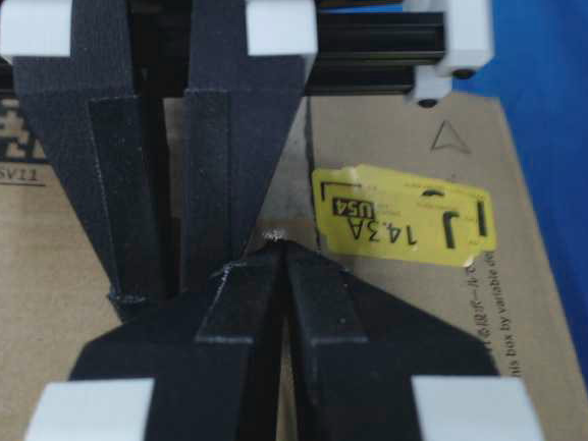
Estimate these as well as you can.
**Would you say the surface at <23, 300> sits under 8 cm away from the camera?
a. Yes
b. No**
b.

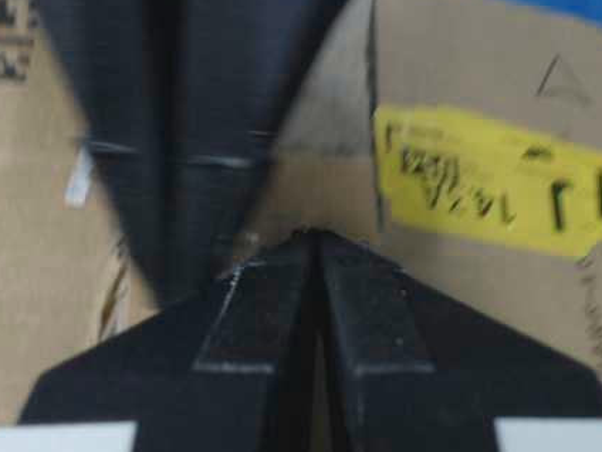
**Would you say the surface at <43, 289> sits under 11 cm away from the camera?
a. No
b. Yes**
a.

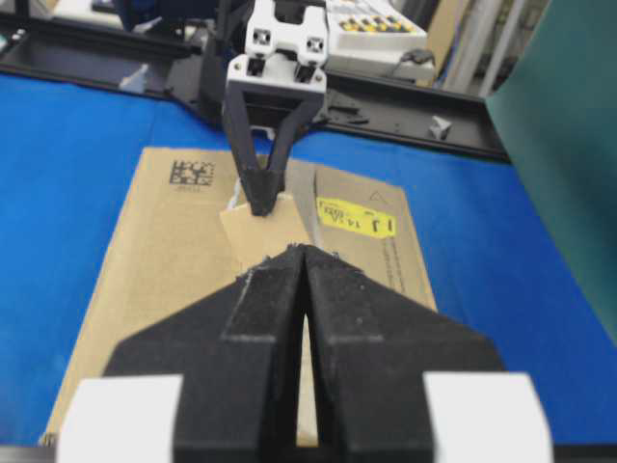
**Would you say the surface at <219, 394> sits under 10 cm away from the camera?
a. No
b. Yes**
b.

